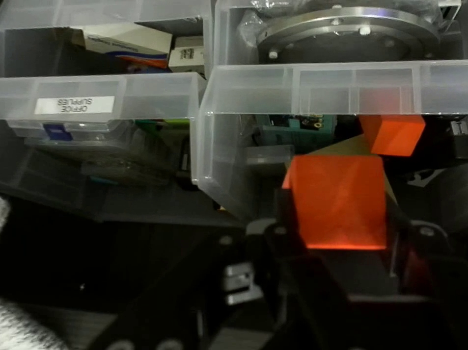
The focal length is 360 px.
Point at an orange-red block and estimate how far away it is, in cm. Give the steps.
Position in the image: (392, 131)
Edges: (365, 135), (421, 135)
Apparent size = 421 − 365 = 56 px
Actual size ≈ 4.7 cm
Depth = focal length × actual size / apparent size = 360 × 4.7 / 56 = 30.2 cm
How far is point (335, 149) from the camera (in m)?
0.399
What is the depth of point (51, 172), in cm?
49.9
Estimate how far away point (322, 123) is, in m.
0.387
